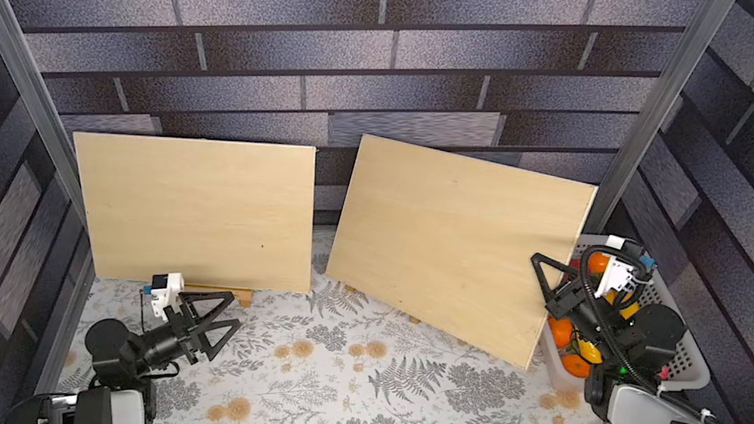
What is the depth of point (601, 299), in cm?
74.0
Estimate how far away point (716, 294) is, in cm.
87.6
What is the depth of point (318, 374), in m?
0.991
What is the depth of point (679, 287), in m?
0.964
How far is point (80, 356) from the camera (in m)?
1.015
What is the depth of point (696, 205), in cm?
92.0
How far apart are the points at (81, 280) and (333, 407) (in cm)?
67.5
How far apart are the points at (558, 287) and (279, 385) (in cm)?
51.8
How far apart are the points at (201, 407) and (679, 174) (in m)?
0.994
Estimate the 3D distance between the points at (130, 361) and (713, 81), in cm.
106.3
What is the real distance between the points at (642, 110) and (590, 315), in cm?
54.5
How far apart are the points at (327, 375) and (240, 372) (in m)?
0.168
